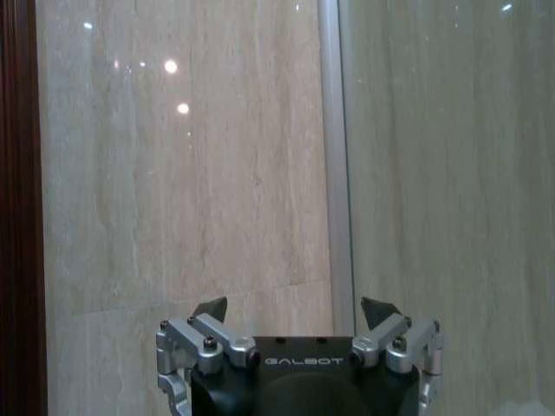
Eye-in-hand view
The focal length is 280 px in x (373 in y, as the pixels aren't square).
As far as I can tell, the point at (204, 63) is 53 centimetres from the camera.
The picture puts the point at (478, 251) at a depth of 69 centimetres.
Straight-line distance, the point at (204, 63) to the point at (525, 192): 84 centimetres.
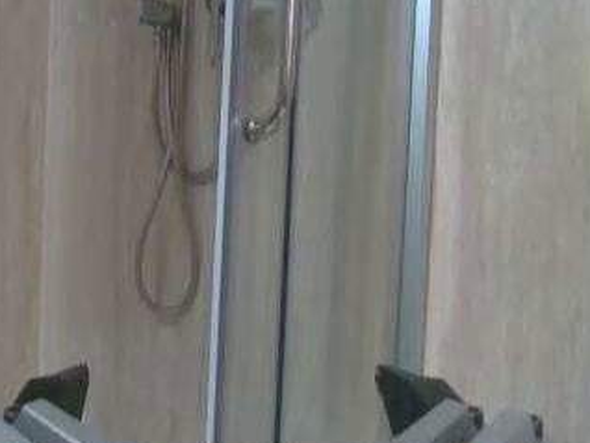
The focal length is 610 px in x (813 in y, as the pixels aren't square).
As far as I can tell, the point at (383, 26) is 98 centimetres from the camera.
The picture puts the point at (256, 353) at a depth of 62 centimetres.
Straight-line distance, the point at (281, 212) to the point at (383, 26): 45 centimetres.
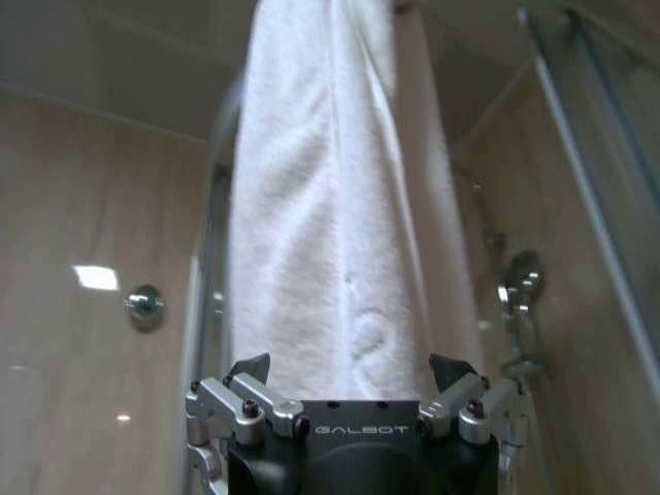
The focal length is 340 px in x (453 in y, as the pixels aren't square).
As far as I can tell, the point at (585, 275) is 77 centimetres from the camera.
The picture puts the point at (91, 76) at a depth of 91 centimetres.
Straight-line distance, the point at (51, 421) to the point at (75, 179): 47 centimetres.
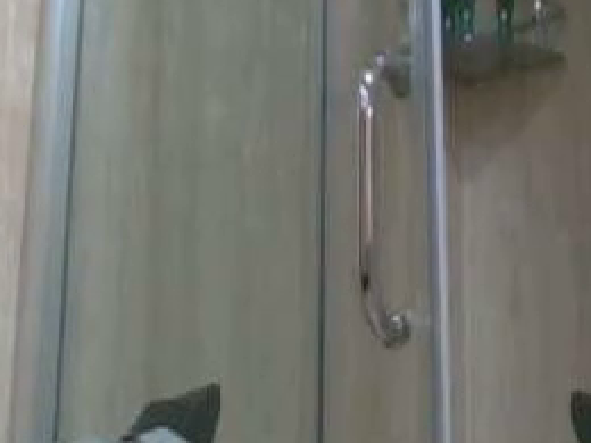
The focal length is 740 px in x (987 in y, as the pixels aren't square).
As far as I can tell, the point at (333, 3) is 58 centimetres from the camera.
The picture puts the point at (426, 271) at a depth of 53 centimetres.
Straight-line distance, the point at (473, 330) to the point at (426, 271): 87 centimetres.
